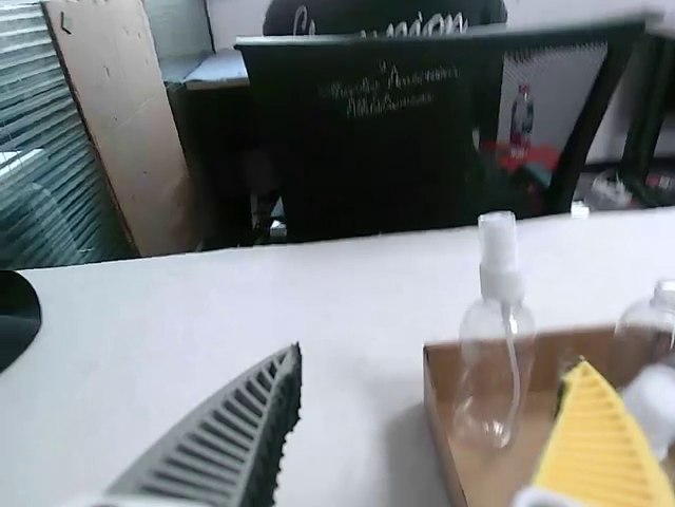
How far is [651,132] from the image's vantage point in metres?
1.845

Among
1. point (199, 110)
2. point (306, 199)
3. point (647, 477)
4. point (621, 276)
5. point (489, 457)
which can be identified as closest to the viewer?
point (647, 477)

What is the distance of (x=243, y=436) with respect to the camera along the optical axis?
0.092 metres

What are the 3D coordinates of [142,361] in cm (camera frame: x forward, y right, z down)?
(45.9, -17.7, 10.9)

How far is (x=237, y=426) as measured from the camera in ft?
0.307

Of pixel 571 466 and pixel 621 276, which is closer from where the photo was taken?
pixel 571 466

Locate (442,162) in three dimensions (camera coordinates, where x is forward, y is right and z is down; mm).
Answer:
(682, 161, -120)

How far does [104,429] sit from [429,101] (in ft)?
1.696

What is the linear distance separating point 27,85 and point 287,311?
0.663m

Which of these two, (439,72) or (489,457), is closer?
(489,457)

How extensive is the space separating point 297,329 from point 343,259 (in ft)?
0.374

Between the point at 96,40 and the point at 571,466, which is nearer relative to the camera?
the point at 571,466

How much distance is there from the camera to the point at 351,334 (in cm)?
45.1

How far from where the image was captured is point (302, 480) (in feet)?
1.109

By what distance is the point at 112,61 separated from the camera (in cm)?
100.7

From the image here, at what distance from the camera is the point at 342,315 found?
0.474 metres

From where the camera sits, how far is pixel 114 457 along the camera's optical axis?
376mm

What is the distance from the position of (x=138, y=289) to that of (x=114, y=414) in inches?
6.59

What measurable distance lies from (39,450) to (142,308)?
6.69 inches

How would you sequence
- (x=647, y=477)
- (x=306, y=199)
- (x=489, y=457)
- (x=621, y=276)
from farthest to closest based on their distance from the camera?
(x=306, y=199) → (x=621, y=276) → (x=489, y=457) → (x=647, y=477)

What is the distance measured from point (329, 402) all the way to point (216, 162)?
1.376 metres

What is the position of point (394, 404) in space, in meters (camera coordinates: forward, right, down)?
(0.387, 0.053, 0.126)

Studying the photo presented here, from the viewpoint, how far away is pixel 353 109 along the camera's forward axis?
2.088ft
